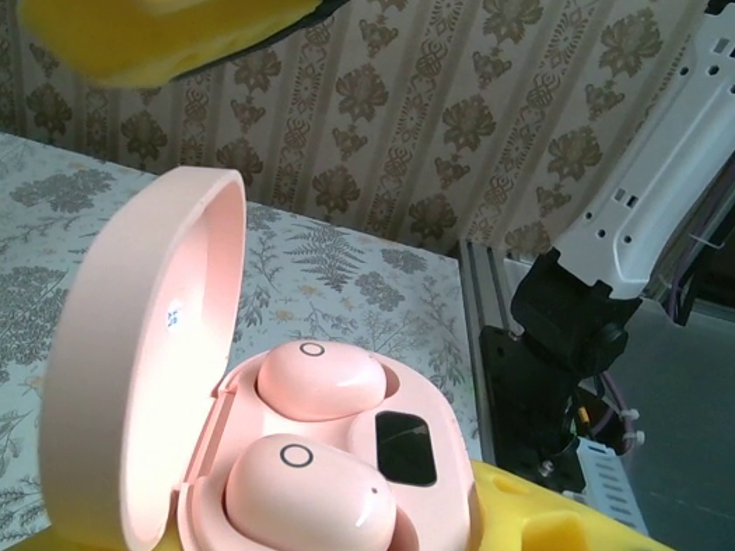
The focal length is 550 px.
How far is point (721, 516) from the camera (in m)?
0.456
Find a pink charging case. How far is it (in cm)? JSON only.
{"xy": [147, 428], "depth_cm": 7.1}
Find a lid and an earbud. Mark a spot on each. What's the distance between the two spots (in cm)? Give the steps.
Lid: pixel (188, 218), depth ≈ 6.2 cm
Earbud: pixel (303, 498), depth ≈ 6.1 cm
Difference in the image plane ≈ 3.4 cm
Depth difference = 6.2 - 6.1 = 0.1 cm
Straight-line distance = √(difference in the image plane² + depth difference²) = √(3.4² + 0.1²) = 3.4 cm
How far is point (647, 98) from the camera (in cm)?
64.2
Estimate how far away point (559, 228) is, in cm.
74.4
